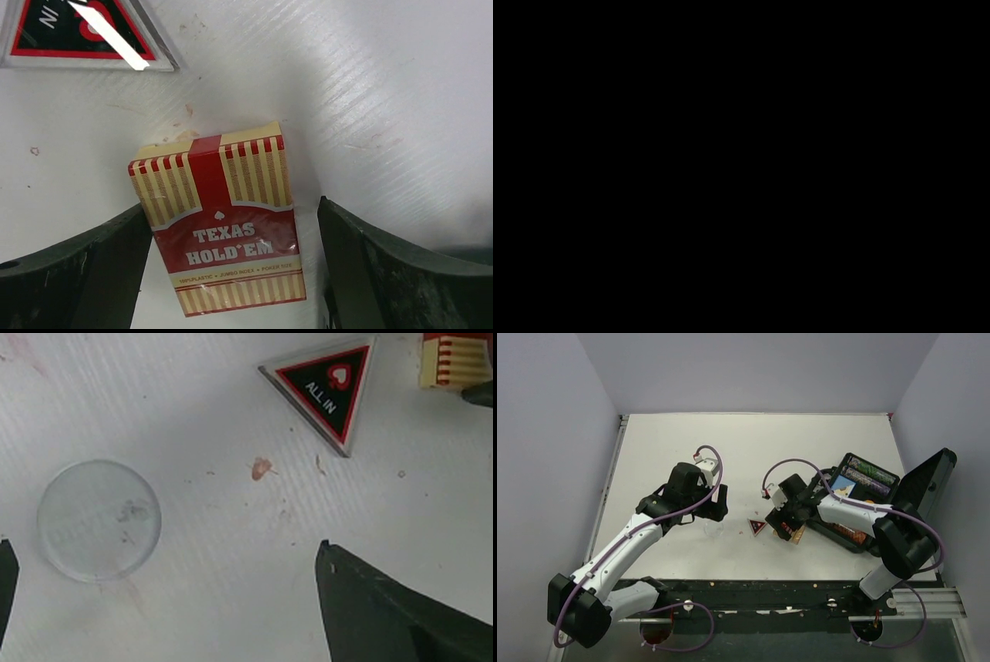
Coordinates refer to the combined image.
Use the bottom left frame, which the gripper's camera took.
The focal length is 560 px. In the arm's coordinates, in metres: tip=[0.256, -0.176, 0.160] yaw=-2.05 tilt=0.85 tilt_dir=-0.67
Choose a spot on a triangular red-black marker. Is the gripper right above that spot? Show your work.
Triangular red-black marker: pixel (325, 386)
Where the gripper would land: (119, 514)
Gap right in the image ≈ 0.110 m
Gap up in the image ≈ 0.068 m
Image right, in the arm's axes = (cos(yaw), sin(yaw)) = (cos(-2.05), sin(-2.05)) = (-0.461, -0.887)
Image up, in the arm's axes = (-sin(yaw), cos(yaw)) = (0.887, -0.461)
Move = gap right × image right + gap up × image up = 0.110 × (-0.461, -0.887) + 0.068 × (0.887, -0.461) = (0.010, -0.129) m
Target = tip + move = (0.256, -0.176) + (0.010, -0.129) = (0.266, -0.305) m
Length of the move = √(0.010² + (-0.129)²) = 0.129 m
Lined up (within 0.02 m)? 0.129 ≥ 0.02, so no
